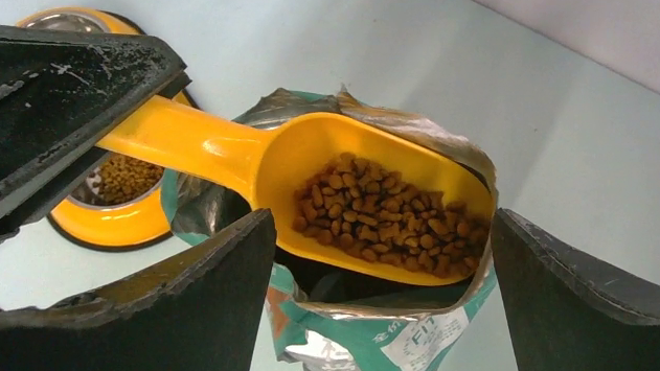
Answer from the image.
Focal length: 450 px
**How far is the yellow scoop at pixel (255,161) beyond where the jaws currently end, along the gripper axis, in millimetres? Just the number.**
20

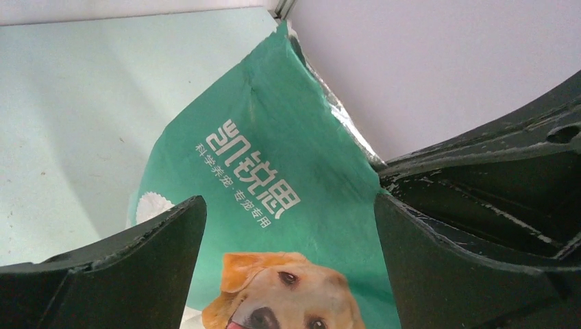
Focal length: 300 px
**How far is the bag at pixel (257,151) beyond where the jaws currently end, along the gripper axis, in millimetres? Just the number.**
24

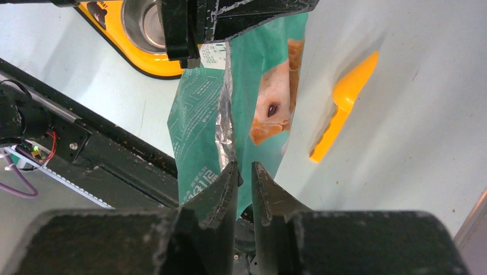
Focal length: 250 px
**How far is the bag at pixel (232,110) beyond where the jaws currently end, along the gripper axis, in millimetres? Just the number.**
33

